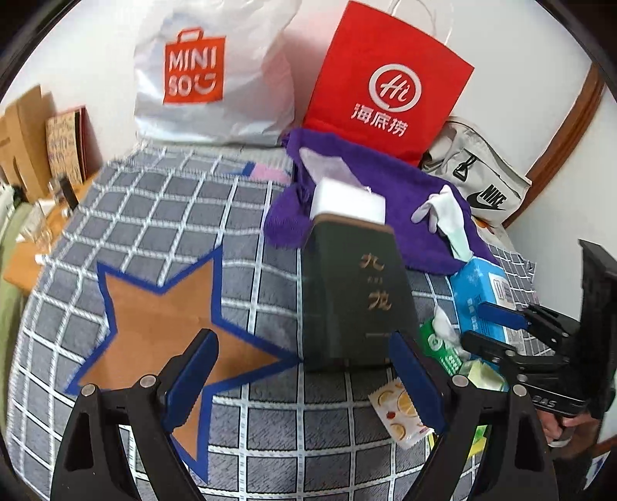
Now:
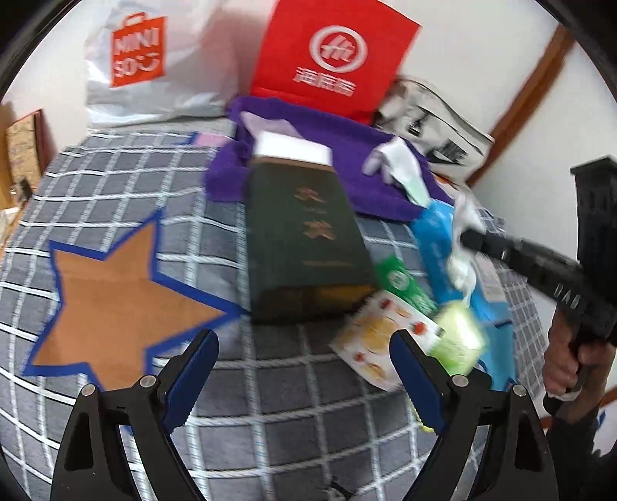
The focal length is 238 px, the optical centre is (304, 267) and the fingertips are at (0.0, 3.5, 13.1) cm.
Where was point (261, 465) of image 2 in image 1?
[299, 490]
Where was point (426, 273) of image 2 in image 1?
[459, 326]
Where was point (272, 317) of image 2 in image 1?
[322, 365]
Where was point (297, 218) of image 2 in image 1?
[358, 287]
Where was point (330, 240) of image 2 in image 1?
[387, 312]
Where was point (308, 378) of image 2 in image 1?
[347, 420]
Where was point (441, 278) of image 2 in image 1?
[472, 334]
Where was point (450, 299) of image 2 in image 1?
[477, 357]
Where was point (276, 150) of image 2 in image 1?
[337, 206]
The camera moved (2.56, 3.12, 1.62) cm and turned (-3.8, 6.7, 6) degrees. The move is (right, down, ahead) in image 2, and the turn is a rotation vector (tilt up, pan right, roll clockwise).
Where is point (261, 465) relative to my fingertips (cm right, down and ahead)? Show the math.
Match in image 1: (299, 490)
Lens distortion: too large to triangulate
Depth by eye ≈ 11.2 cm
Right of the camera ≈ -2.8 cm
Down from the camera ≈ 12.8 cm
Offset = (right, down, depth) - fingertips = (-2.8, 12.8, 11.2) - (0.0, 3.5, 13.1) = (-2.8, 9.3, -1.9) cm
If I closed now, would that point be between the fingertips? no
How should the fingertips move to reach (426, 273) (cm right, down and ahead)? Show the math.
Match in image 1: (459, 326)
Lens distortion: too large to triangulate
Depth by eye ≈ 26.1 cm
Right of the camera ≈ 14.7 cm
Down from the camera ≈ 0.7 cm
Offset = (right, down, depth) - fingertips = (14.7, 0.7, 26.1) - (0.0, 3.5, 13.1) = (14.7, -2.8, 13.0) cm
If I closed now, would that point be between the fingertips? no
